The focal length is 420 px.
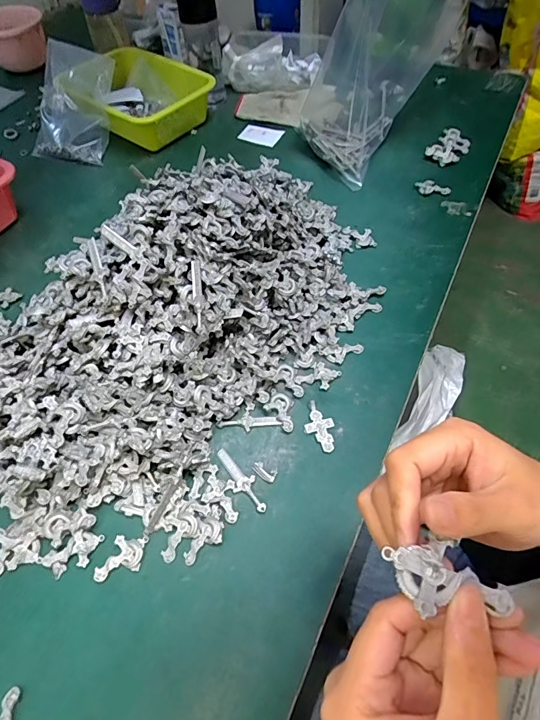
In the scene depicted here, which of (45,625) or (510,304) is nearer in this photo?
(45,625)

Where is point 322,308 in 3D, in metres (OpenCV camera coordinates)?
(0.065, -0.064, 0.521)

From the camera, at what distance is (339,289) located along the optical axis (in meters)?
0.53

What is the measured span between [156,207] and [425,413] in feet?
2.17

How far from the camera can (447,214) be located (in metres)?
0.62

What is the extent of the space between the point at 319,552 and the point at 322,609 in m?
0.04

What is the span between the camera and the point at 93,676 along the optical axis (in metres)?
0.34

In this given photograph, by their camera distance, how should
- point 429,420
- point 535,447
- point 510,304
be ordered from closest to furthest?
1. point 429,420
2. point 535,447
3. point 510,304

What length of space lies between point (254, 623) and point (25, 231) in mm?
648

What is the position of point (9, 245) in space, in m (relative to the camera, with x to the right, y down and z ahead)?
(-0.402, -0.176, 0.652)

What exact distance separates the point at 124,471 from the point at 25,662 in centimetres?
16.4

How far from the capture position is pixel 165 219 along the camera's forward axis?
468mm

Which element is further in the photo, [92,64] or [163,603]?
[92,64]

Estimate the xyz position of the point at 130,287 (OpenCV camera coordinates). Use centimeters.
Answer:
(-14.3, -7.4, 43.4)

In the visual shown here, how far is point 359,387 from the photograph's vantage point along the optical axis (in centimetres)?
47.1

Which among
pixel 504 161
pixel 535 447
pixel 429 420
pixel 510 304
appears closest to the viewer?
pixel 429 420

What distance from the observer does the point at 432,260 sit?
1.870 ft

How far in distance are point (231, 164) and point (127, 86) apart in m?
0.54

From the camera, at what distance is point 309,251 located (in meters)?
0.55

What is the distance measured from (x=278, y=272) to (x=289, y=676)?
39.9cm

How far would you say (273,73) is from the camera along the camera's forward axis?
90.1 cm

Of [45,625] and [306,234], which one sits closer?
[45,625]

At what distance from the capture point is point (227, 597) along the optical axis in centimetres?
36.2
